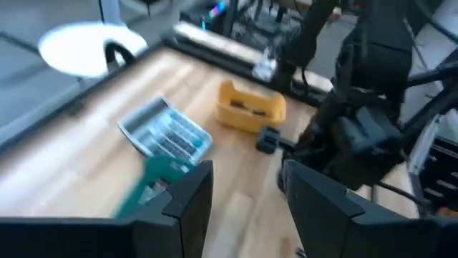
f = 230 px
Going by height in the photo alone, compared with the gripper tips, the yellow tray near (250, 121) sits higher.
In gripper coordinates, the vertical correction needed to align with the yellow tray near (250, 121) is 93 millimetres down.
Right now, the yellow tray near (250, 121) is 385 millimetres from the gripper tips.
